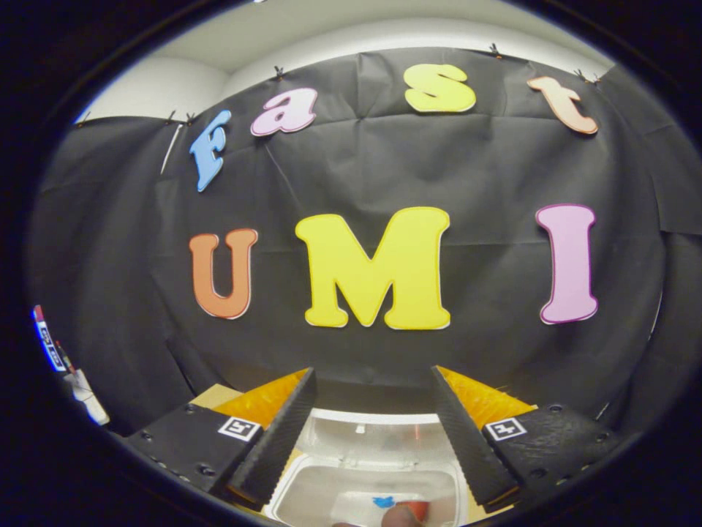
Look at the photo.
which one closer to camera, point column 194, row 184 or point column 394, row 173? Reply in plain English.
Looks like point column 394, row 173.
which one closer to camera, point column 543, row 165 or point column 430, row 102? Reply in plain English.
Looks like point column 543, row 165.
For this image, determine the depth of point column 523, row 361. Reply in plain English.
0.398 meters.
Please estimate how far point column 430, row 102 lies from point column 346, row 311. Reply in plain English.
Around 0.658 meters.
